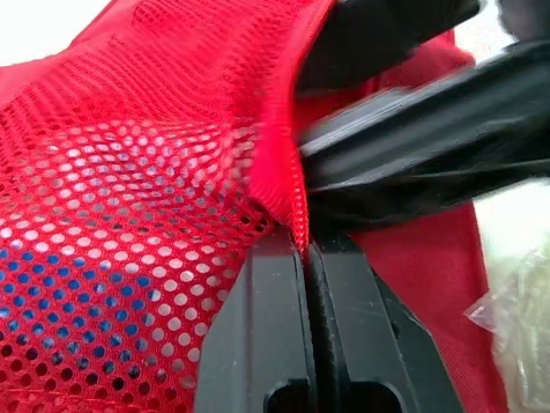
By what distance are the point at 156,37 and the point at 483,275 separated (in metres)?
0.129

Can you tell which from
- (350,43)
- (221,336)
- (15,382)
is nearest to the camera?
(221,336)

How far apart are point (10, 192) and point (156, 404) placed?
0.065 m

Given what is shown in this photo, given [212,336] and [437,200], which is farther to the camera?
[437,200]

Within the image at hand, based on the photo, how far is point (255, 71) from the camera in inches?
5.34

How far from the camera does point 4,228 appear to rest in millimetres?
101

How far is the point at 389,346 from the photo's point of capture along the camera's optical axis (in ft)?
0.201

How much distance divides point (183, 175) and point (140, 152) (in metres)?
0.016

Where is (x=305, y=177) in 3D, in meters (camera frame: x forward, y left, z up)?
(0.095, -0.006, 0.006)

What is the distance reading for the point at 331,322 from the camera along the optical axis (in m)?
0.064

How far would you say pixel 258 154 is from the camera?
11.0 centimetres

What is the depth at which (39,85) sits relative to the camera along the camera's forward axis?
137mm

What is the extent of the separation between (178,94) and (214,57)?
0.020m

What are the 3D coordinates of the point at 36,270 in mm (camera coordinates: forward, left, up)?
(96, 52, -14)

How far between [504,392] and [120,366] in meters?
0.084

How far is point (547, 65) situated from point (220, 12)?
0.115 m

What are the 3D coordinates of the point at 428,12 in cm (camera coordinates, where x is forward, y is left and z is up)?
(12.4, -4.2, 5.3)

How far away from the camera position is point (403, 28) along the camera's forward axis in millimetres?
126

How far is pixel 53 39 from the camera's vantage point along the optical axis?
21.0 cm

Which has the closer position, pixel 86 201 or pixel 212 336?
pixel 212 336

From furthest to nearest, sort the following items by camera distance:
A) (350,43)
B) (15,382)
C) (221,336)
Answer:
(350,43)
(15,382)
(221,336)

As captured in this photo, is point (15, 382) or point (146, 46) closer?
point (15, 382)

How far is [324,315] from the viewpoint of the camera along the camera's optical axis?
2.61 inches
